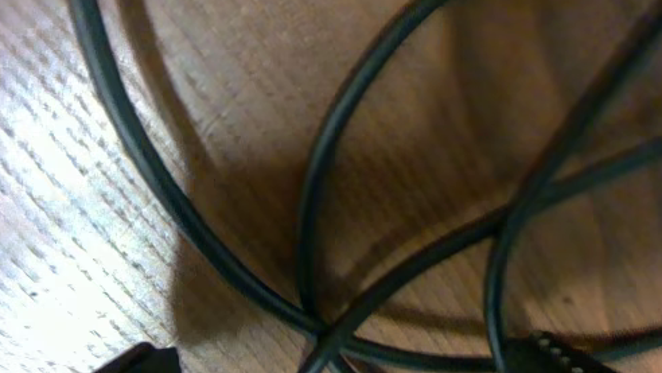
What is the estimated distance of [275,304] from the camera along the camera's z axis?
0.322 ft

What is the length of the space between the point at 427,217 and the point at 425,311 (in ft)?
0.085

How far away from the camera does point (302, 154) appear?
0.301 feet

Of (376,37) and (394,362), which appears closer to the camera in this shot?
(376,37)

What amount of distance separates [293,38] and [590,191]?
2.99 inches

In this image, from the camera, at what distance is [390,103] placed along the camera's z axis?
0.295 feet

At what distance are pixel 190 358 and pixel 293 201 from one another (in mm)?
48

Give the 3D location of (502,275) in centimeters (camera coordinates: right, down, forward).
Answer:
(4.1, 2.1, 10.3)

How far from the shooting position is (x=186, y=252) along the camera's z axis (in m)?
0.096

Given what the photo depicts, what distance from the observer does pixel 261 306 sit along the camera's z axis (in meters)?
0.098

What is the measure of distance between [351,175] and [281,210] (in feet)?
0.056

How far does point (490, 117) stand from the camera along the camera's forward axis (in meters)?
0.093

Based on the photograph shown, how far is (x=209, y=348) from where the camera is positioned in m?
0.105

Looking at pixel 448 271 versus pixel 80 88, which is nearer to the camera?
pixel 80 88

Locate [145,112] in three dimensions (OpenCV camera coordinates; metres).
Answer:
(-0.036, -0.014, 0.086)

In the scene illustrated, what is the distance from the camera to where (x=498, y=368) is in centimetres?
10.6

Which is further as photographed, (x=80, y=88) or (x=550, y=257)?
(x=550, y=257)

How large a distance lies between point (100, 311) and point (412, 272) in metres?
0.072

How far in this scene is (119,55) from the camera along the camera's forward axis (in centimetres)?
8.2

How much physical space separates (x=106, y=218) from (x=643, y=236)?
0.127 m

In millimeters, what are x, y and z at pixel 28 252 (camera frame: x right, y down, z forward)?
(-64, 14, 93)
